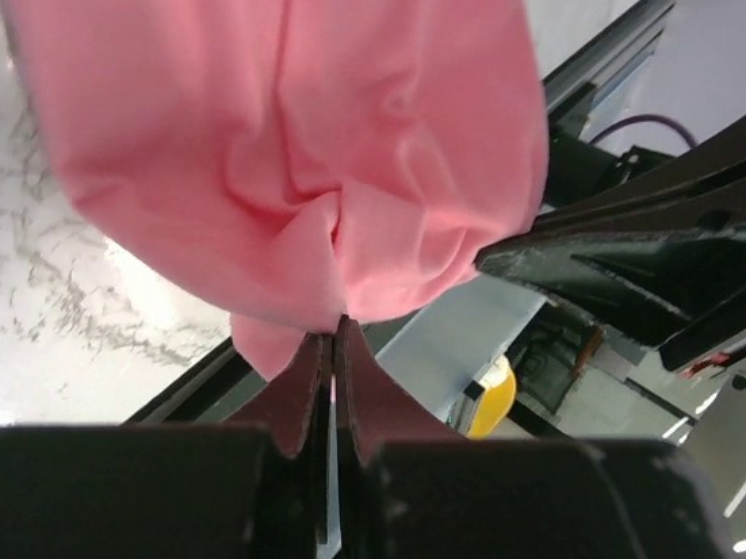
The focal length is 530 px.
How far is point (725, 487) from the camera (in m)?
0.82
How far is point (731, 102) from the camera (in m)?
0.62
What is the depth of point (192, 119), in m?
0.17
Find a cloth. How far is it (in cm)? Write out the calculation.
Pixel: (297, 118)
Edge pixels: (50, 156), (546, 156)
Apparent size = 546 - 50 = 496 px
Physical size ≈ 16.7 cm
Depth = focal length · physical size / apparent size = 530 · 16.7 / 496 = 17.8 cm
